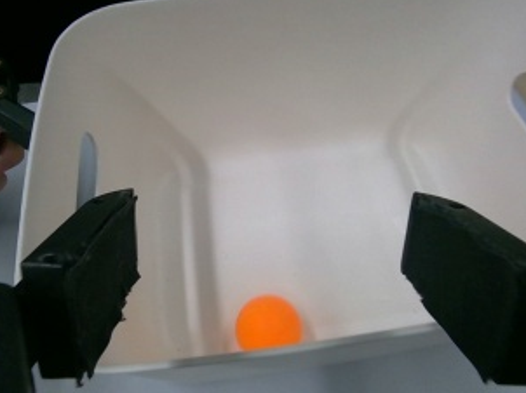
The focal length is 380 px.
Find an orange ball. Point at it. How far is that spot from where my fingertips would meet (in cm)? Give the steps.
Where the fingertips would meet: pixel (262, 206), depth ≈ 11.2 cm
Orange ball: pixel (267, 320), depth ≈ 22.7 cm
Forward = object depth - fingertip depth = 22.7 - 11.2 = 11.5 cm
Right of the fingertips ≈ 1.2 cm
Down from the fingertips ≈ 7.6 cm
Distance = √(forward² + right² + down²) = √(11.5² + 1.2² + 7.6²) = 13.8 cm
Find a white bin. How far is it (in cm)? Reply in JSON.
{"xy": [281, 101], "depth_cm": 27.6}
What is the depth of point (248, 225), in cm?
29.3
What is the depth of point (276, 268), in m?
0.276
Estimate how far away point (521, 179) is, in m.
0.226
